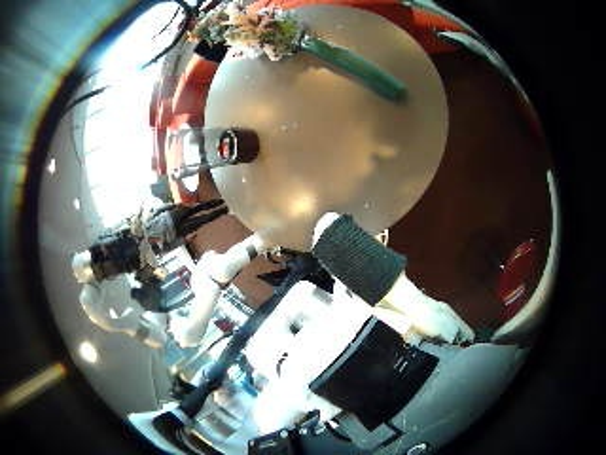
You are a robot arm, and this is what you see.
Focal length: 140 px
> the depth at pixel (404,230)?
around 93.2 cm
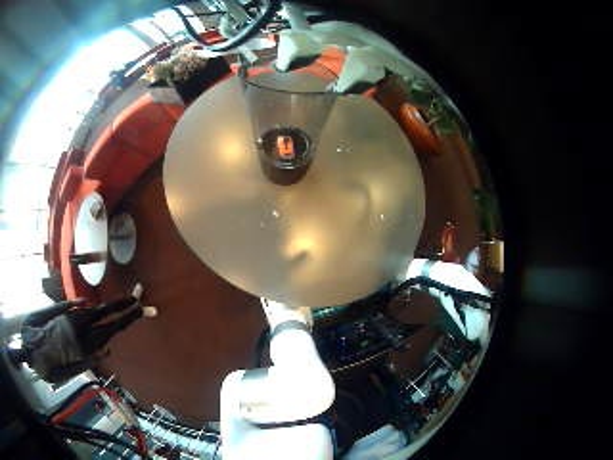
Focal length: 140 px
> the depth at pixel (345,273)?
around 32.3 cm
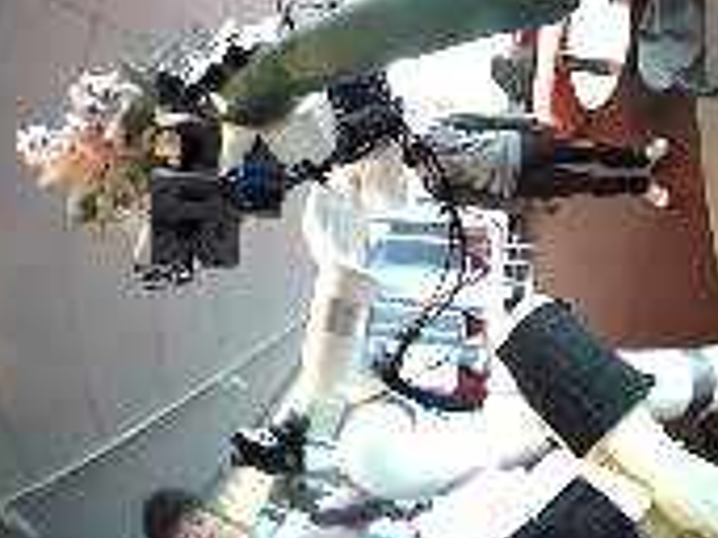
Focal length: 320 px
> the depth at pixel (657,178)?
around 126.9 cm
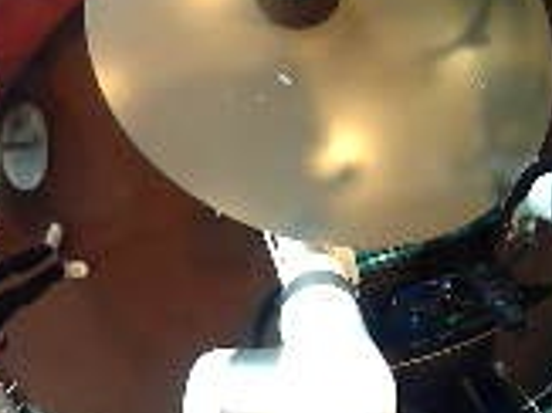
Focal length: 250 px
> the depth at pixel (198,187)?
around 36.0 cm
